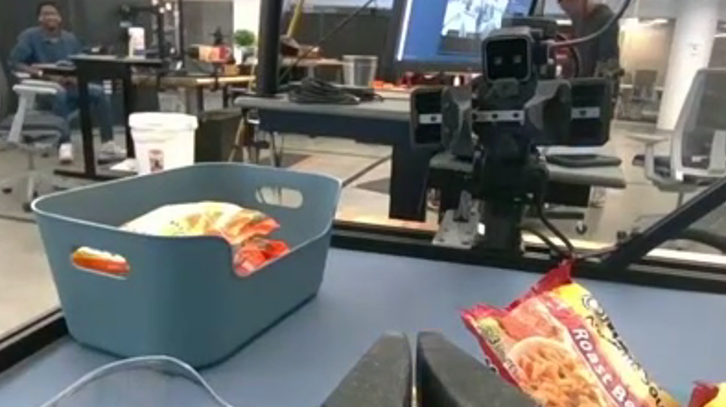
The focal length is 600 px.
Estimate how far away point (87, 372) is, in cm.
46.6
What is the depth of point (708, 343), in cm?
56.7
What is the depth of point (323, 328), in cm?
55.6
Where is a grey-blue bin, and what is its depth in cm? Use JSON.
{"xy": [183, 310], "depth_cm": 44.9}
